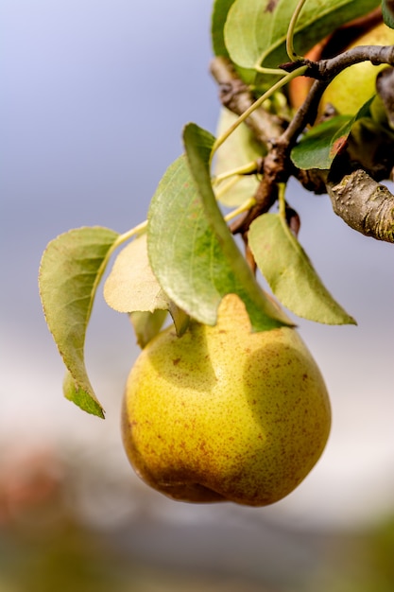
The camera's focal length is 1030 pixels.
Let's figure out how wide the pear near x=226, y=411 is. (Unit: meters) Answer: Around 0.071 meters across.
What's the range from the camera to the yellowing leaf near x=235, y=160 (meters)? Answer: Roughly 0.439 meters from the viewpoint.
